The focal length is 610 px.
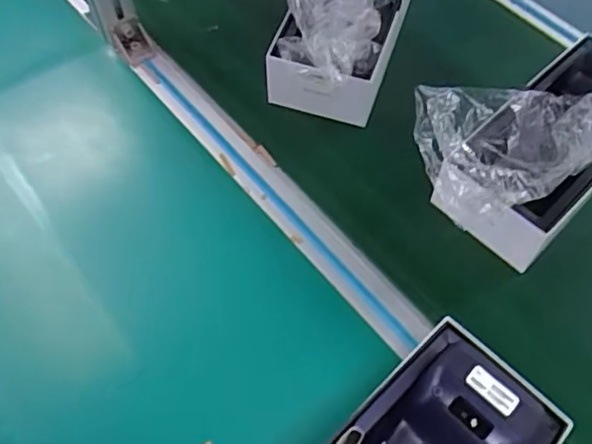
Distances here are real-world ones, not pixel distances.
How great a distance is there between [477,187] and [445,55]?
0.489m

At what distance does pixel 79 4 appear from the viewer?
76.7 centimetres

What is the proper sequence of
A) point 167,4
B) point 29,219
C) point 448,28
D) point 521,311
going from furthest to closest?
1. point 448,28
2. point 167,4
3. point 29,219
4. point 521,311

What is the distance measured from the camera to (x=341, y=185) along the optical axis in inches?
25.91

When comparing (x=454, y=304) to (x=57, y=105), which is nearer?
(x=454, y=304)

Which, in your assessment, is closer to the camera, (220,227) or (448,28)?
(220,227)

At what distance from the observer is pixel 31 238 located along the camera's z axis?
66.5 cm

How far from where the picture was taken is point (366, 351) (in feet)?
1.861

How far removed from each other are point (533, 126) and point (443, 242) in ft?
0.483

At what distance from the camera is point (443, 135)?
1.827 ft

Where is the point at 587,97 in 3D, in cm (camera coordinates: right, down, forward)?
(29.1, -12.4, 58.4)

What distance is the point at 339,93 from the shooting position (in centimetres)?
64.5

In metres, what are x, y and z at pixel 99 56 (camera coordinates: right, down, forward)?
(-0.238, -0.202, 0.737)

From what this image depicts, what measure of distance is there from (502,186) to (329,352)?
8.83 inches

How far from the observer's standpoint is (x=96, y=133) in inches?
26.38

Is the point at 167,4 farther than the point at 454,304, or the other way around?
the point at 167,4

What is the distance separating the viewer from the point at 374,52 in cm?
62.7

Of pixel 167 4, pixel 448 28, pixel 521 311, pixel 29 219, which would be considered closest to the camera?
pixel 521 311

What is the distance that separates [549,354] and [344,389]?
7.95 inches

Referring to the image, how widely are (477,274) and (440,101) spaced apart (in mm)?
182

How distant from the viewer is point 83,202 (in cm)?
67.0

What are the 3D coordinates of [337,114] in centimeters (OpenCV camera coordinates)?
(4.7, -12.1, 67.5)

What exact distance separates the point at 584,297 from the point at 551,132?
17.4 cm
